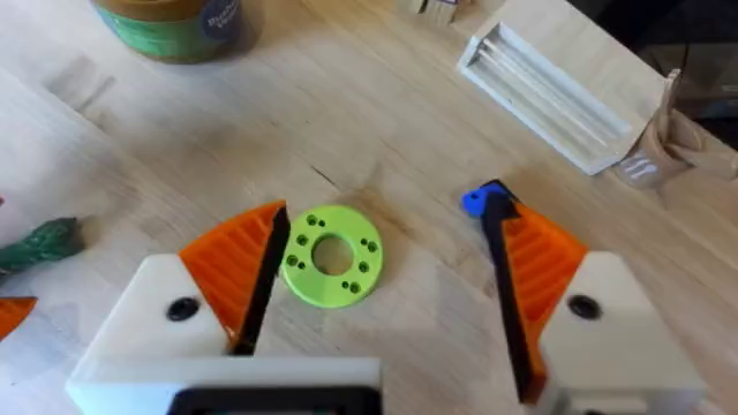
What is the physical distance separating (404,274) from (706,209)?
1.143 ft

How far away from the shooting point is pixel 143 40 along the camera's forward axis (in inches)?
14.70

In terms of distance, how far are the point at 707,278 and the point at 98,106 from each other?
2.080 ft

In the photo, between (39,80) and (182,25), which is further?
(39,80)

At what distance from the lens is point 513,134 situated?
1.517 feet

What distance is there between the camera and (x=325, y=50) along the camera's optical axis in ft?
1.540

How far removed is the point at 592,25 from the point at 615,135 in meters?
0.131

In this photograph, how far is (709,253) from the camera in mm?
443

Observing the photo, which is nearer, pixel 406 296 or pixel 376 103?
pixel 406 296

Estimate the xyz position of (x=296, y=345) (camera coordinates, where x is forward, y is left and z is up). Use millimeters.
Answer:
(357, 65, -122)

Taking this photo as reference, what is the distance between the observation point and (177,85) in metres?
0.429

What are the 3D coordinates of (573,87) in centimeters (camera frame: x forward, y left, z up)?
(43.6, -20.7, 11.9)

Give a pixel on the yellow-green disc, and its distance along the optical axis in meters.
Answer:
[331,254], 0.380 meters

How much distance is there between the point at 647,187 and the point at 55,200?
58.6 centimetres

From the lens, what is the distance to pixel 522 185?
442 mm

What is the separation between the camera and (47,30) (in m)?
0.432

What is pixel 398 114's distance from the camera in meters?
0.452
